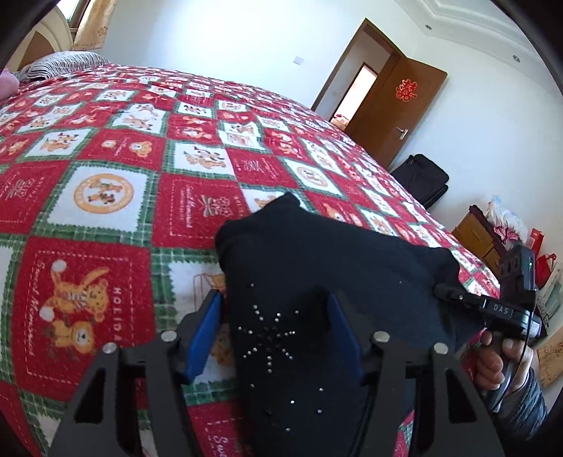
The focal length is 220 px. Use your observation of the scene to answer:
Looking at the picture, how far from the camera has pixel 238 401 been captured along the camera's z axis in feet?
0.27

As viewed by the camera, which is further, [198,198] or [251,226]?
[198,198]

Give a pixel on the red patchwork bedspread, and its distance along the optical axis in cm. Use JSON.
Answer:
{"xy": [106, 176], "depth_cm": 13.6}

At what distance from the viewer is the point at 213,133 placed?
0.30 m

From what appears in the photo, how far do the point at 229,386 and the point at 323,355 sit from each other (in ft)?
0.17

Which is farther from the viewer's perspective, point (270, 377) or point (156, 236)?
point (156, 236)

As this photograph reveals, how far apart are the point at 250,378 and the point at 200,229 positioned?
10.8cm

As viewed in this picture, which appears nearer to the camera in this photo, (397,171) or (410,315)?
(410,315)

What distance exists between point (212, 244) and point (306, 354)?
0.313ft

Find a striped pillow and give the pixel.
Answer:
(60, 65)

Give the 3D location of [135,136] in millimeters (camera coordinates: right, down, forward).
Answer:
(-170, -125, 201)

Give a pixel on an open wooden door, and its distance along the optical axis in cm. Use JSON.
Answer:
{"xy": [397, 109], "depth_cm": 197.0}

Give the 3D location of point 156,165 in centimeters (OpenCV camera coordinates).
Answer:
(-11.8, -7.3, 18.1)

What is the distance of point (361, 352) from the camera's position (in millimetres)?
65

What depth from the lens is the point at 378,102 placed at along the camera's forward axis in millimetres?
2196

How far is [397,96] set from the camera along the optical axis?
6.353ft

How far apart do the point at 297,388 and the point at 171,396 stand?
63 mm

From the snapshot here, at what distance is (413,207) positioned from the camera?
53.9 cm

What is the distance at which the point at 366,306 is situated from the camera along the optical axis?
0.14 m

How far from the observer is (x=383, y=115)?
85.38 inches

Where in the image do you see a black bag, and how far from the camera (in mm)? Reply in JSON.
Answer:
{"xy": [422, 179], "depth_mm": 1798}

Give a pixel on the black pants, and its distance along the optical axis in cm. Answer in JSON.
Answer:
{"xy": [316, 267], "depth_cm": 14.2}
